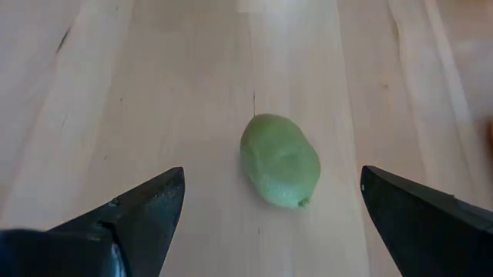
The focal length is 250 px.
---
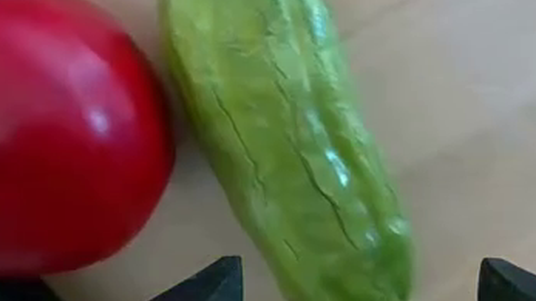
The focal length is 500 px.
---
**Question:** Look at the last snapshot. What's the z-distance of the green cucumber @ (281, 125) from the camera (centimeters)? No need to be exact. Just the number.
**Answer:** 12

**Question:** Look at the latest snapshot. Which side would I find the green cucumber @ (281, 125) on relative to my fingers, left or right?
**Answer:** left

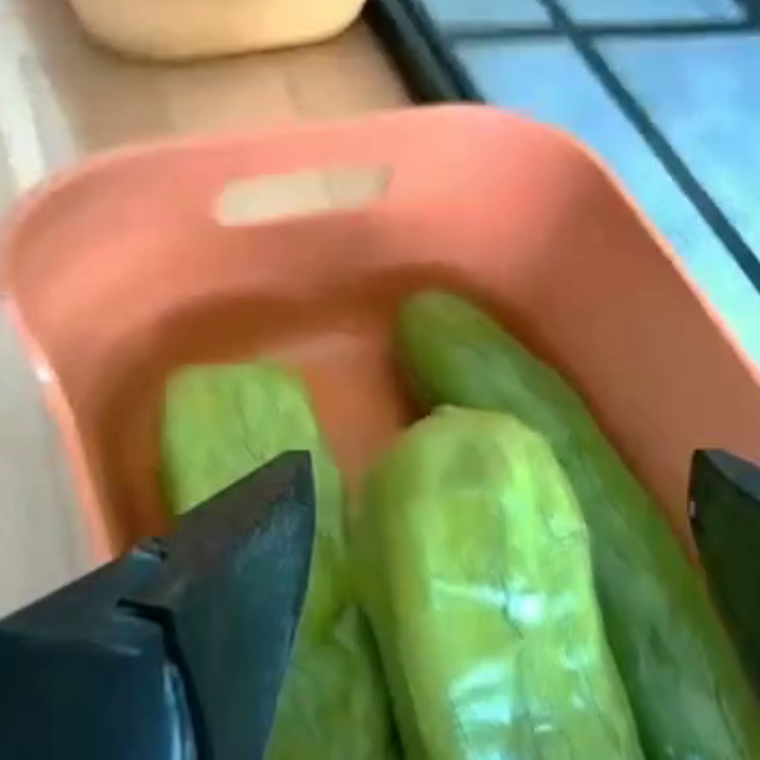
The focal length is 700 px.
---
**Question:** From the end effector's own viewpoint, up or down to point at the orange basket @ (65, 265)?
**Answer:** up

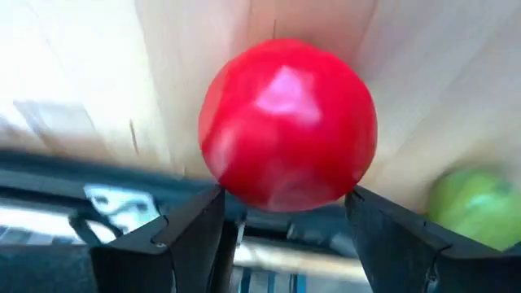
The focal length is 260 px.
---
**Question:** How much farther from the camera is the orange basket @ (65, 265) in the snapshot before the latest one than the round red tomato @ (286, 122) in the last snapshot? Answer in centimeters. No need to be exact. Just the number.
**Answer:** 6

